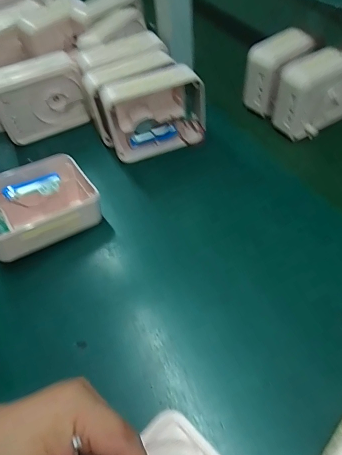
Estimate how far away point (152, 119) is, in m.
0.469
